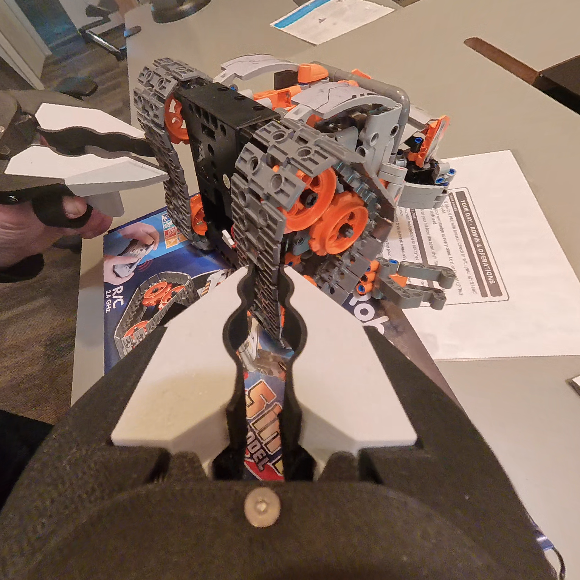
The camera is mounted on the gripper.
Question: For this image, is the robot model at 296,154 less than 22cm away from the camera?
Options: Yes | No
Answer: Yes

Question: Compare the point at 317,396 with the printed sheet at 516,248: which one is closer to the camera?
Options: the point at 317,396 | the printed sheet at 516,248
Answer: the point at 317,396

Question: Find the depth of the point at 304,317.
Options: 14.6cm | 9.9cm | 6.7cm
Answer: 9.9cm

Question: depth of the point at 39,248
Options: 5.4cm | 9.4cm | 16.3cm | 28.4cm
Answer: 28.4cm

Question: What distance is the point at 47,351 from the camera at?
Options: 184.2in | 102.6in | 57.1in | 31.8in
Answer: 57.1in

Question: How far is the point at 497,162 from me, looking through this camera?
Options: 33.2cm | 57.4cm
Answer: 33.2cm

